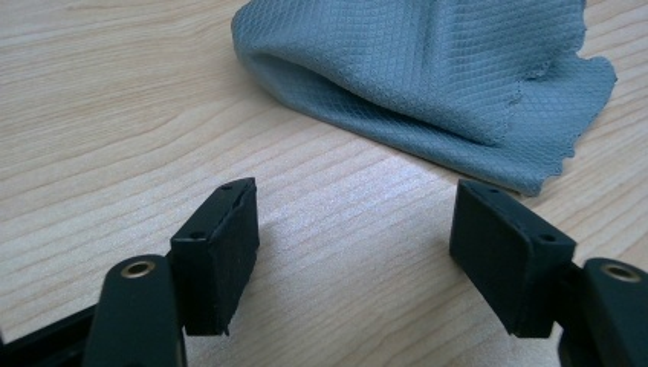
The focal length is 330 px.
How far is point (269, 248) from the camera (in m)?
0.106
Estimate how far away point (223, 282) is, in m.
0.068
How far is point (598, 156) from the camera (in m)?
0.125
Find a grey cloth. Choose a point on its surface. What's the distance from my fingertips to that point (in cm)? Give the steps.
Where the fingertips would meet: pixel (352, 205), depth ≈ 11.4 cm
Grey cloth: pixel (428, 75), depth ≈ 12.1 cm
Ahead = object depth − fingertip depth = 12.1 − 11.4 = 0.7 cm
Right of the fingertips ≈ 2.9 cm
Down from the fingertips ≈ -4.7 cm
Straight-line distance = √(ahead² + right² + down²) = √(0.7² + 2.9² + (-4.7)²) = 5.6 cm
